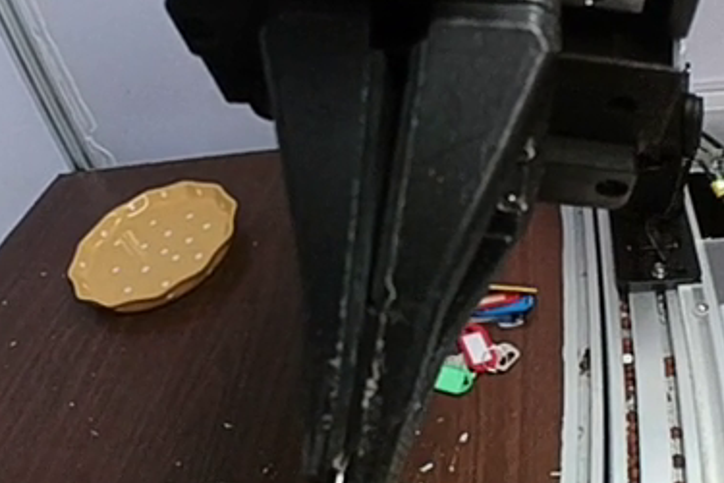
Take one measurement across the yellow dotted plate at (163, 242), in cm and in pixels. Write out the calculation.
Real span ~ 19.5 cm
Edge pixels: (73, 289), (235, 208)
Apparent span = sqrt((235 - 73)**2 + (289 - 208)**2) = 181 px
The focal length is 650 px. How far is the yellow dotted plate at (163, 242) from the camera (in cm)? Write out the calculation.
Distance from the camera = focal length * real span / apparent span = 650 * 19.5 / 181 = 70.0 cm
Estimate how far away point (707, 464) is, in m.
0.331
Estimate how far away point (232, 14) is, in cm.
11.4
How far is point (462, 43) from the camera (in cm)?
9.5
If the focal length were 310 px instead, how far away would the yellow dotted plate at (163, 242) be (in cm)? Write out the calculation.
Distance from the camera = focal length * real span / apparent span = 310 * 19.5 / 181 = 33.4 cm
